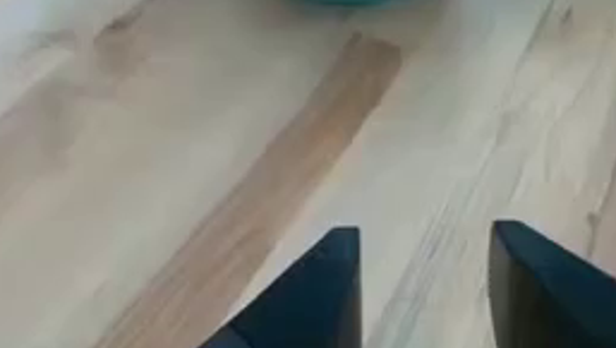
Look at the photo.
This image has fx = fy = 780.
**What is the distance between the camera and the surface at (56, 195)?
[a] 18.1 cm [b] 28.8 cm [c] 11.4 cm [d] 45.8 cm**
b

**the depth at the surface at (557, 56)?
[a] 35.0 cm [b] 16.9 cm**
a

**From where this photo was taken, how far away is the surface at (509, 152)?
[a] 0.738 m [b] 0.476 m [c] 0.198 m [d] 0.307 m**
d

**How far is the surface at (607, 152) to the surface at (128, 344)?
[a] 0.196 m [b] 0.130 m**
a

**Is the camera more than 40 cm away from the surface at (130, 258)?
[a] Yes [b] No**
b

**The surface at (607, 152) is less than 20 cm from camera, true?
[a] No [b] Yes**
a

